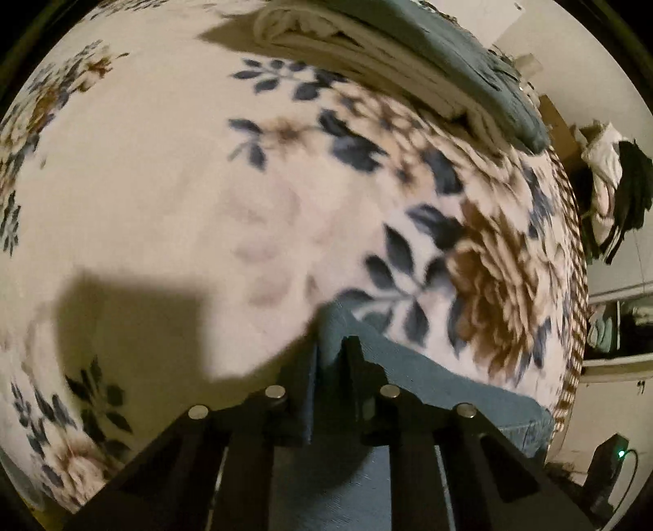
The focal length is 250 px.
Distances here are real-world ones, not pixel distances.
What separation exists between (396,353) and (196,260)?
0.367 feet

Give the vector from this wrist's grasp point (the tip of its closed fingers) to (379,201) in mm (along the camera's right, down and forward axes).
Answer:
(30, -78, 7)

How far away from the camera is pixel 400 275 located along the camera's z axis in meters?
0.136

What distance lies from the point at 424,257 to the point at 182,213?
5.34 inches

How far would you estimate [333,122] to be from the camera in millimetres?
136

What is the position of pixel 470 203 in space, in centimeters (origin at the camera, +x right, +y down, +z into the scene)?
(11.3, -5.8, 16.9)

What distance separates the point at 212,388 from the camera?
3.97 inches

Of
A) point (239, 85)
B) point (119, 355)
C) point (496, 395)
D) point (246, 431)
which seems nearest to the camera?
point (246, 431)

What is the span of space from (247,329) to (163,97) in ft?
0.506

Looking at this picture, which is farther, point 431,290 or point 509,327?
point 509,327

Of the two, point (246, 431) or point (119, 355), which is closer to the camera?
point (246, 431)

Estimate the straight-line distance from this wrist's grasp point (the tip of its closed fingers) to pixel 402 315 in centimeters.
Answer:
4.3

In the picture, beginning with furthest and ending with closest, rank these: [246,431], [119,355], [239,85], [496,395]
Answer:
[496,395] > [239,85] > [119,355] > [246,431]

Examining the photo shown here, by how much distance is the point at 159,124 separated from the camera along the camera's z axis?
0.100 metres

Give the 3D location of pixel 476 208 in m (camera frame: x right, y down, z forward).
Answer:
(0.120, -0.055, 0.171)

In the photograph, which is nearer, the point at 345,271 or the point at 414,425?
the point at 414,425

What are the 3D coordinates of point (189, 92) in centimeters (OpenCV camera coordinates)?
(-8.9, -11.8, 10.8)

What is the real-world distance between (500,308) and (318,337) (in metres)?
0.149

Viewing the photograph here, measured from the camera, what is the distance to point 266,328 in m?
0.112

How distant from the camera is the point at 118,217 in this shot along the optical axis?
0.295ft

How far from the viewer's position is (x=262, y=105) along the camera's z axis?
0.123 m

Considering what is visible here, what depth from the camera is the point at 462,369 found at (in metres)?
0.145

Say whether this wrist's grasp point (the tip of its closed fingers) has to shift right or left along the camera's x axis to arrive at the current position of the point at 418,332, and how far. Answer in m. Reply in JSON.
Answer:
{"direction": "right", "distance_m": 0.052}

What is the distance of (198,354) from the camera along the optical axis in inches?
3.97

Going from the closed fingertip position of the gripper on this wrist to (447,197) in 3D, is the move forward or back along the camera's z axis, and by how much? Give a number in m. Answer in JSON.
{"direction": "forward", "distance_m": 0.029}

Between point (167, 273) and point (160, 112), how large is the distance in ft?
0.334
